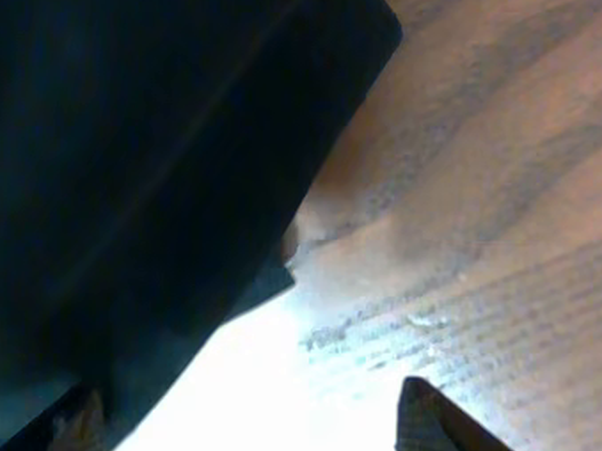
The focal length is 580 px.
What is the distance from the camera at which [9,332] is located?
11.8 centimetres

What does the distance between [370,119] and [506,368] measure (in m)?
0.06

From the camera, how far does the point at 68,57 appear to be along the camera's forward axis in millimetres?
102

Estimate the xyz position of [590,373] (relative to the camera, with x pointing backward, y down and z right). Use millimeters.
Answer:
(-133, 32, 63)

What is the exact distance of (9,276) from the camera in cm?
11.4

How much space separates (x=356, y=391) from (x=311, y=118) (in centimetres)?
6.2

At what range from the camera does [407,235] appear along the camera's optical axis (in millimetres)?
119

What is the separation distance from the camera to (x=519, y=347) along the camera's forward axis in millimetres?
129

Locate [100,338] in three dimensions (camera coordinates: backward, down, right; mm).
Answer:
(-121, 24, -43)

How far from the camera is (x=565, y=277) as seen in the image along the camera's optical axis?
0.12 metres

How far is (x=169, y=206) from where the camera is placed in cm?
11.3

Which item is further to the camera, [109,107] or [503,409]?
[503,409]

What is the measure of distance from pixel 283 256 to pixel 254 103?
0.104ft

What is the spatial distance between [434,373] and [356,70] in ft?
0.22

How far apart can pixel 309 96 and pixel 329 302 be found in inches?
1.71

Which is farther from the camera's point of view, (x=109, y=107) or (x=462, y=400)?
(x=462, y=400)

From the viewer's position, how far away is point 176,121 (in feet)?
0.35

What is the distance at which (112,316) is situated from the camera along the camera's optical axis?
120mm

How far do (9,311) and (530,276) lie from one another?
109mm

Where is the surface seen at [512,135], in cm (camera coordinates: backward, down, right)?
(-11.3, -1.7, 4.0)
